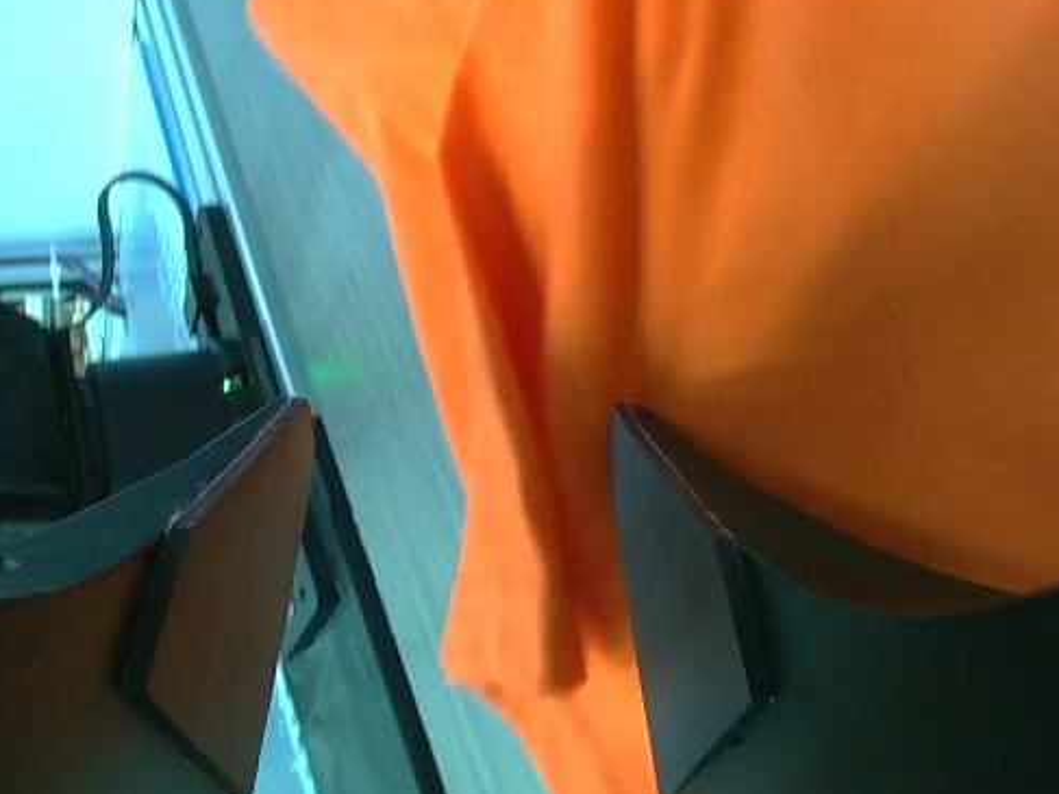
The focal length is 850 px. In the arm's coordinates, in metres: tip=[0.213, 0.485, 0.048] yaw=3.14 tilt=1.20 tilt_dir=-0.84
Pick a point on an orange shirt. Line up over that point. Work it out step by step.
Orange shirt: pixel (751, 125)
Spot straight below the gripper: (513, 414)
Offset right in the image ≈ 0.040 m
Offset up in the image ≈ 0.049 m
Image right, in the arm's axes = (cos(yaw), sin(yaw)) = (cos(3.14), sin(3.14)) = (-1.000, 0.002)
Image up, in the arm's axes = (-sin(yaw), cos(yaw)) = (-0.002, -1.000)
Move = offset right × image right + offset up × image up = 0.040 × (-1.000, 0.002) + 0.049 × (-0.002, -1.000) = (-0.040, -0.049) m
Goal = tip + move = (0.213, 0.485) + (-0.040, -0.049) = (0.173, 0.436) m
Distance to move = √((-0.040)² + (-0.049)²) = 0.063 m
Lined up already (within 0.02 m)? 0.063 ≥ 0.02, so no
